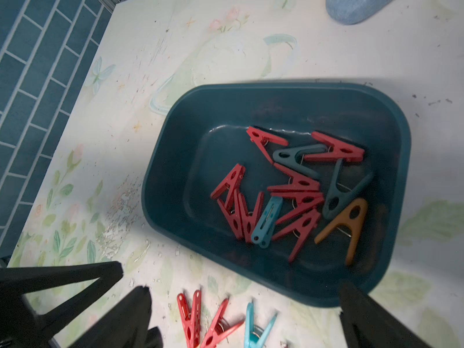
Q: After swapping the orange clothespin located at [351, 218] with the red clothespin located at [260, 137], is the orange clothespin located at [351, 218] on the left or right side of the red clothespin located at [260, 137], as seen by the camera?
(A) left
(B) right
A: A
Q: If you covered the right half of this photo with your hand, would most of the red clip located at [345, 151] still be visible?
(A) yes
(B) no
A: B
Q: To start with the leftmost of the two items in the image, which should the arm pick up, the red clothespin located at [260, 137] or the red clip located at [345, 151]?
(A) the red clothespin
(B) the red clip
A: A
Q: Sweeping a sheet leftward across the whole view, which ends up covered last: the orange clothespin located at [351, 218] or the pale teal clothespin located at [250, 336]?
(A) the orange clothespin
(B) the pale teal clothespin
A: B
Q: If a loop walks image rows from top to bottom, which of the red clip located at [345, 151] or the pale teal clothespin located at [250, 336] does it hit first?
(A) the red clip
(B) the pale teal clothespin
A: A
